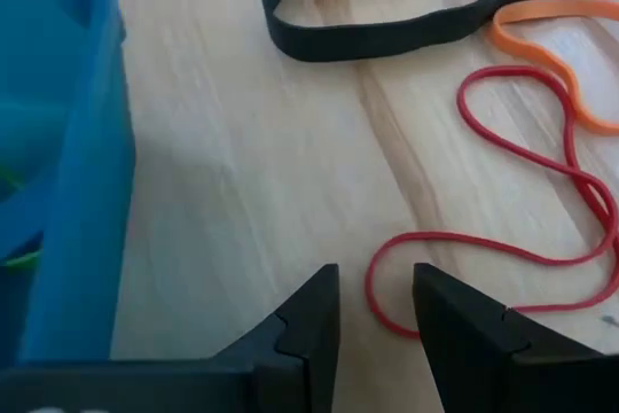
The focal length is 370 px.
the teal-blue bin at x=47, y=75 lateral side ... left
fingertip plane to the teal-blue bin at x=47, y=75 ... 1.1 centimetres
